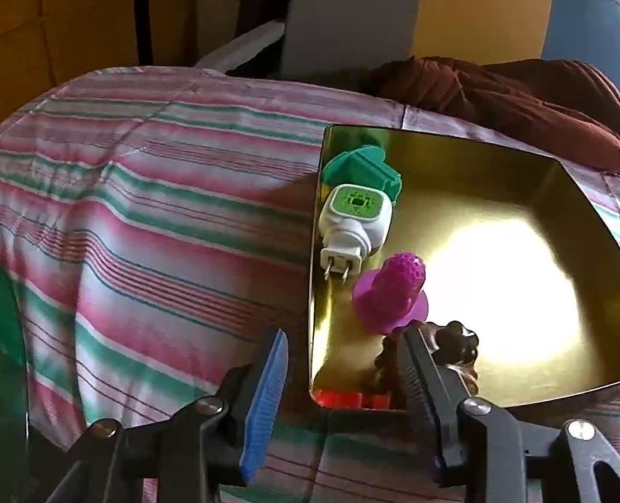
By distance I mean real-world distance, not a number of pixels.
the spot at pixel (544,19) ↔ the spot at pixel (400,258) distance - 100.6 cm
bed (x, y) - (163,196)
